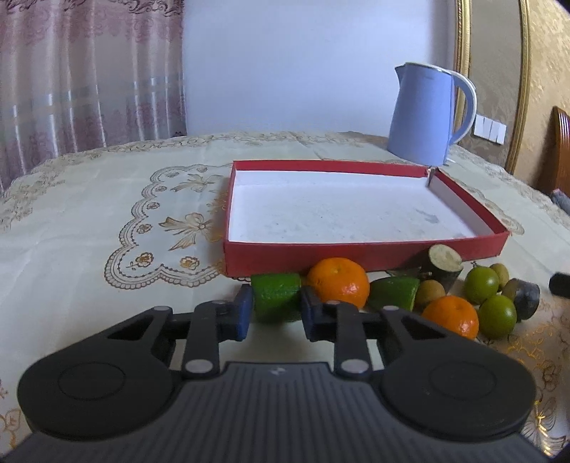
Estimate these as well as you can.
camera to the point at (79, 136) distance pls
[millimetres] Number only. 721
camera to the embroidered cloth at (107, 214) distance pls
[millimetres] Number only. 283
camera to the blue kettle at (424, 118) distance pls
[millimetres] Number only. 483
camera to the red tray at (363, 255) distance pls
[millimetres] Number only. 202
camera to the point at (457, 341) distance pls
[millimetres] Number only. 62
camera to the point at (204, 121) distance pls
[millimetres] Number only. 1226
